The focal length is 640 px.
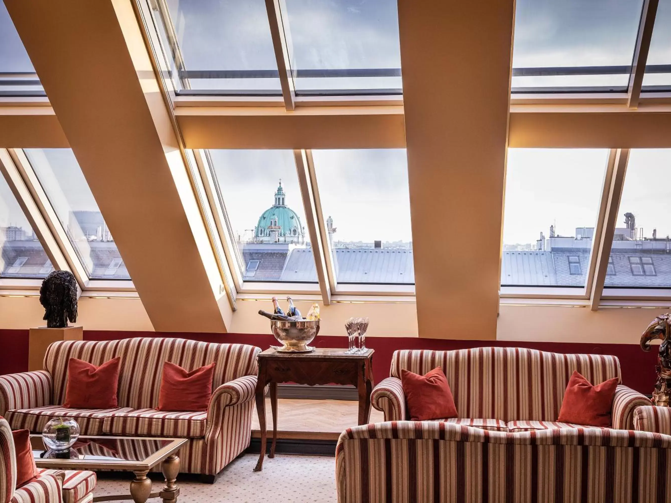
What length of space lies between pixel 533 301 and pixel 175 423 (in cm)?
385

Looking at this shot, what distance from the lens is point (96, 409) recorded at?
4.51 metres

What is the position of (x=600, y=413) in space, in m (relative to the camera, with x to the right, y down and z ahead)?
(1.65, 1.01, 4.05)

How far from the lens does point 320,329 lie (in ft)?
22.4

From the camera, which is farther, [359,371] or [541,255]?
[541,255]

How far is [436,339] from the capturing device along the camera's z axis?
21.5 ft

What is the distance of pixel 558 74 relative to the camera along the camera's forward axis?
476cm

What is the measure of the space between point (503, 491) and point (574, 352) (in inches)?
192

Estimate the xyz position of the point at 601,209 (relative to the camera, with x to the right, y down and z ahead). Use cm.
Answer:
(233, -37, 568)

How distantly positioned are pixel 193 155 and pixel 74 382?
7.12ft

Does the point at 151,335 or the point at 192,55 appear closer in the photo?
the point at 192,55

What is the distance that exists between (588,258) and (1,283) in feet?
20.8

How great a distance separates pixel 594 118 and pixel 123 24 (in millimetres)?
3414

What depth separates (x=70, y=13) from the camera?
14.3 ft

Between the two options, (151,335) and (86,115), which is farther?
(151,335)

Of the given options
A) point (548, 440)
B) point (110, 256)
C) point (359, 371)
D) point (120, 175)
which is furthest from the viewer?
point (110, 256)

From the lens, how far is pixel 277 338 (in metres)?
4.64

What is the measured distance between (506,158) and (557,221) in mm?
1151

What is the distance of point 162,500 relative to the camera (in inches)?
141

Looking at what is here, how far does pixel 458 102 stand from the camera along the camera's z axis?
176 inches

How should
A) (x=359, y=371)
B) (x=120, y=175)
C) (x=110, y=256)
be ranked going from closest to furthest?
1. (x=359, y=371)
2. (x=120, y=175)
3. (x=110, y=256)

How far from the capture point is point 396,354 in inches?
181

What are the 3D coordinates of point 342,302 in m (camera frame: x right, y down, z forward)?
(0.07, 0.54, 6.82)
